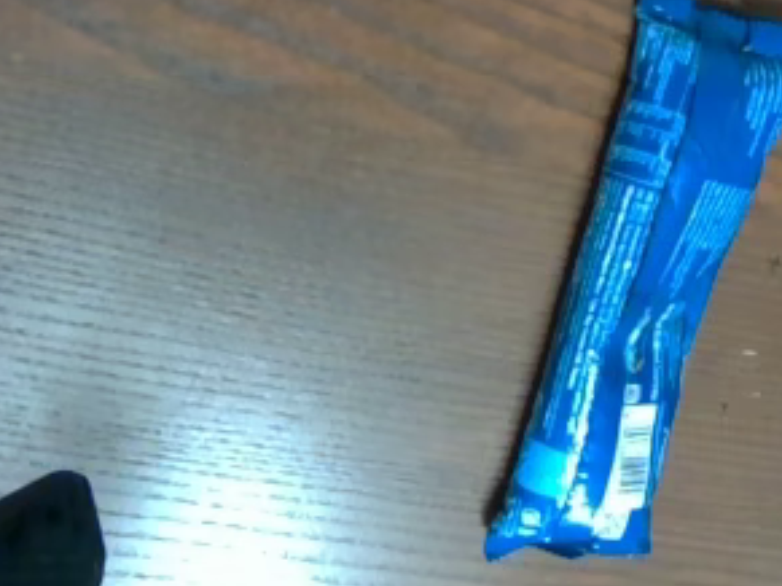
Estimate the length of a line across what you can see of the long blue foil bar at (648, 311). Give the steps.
Physical span ≈ 18.9 cm
Edge pixels: (581, 555), (732, 14)
Apparent span = sqrt((732 - 581)^2 + (555 - 14)^2) = 562 px
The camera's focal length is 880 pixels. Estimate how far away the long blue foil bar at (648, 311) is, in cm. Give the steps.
Depth = focal length * physical span / apparent span = 880 * 18.9 / 562 = 29.6 cm
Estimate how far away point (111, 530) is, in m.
0.277
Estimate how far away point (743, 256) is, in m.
0.317
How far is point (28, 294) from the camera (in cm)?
25.4
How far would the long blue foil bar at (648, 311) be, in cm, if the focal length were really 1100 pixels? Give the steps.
Depth = focal length * physical span / apparent span = 1100 * 18.9 / 562 = 37.0 cm
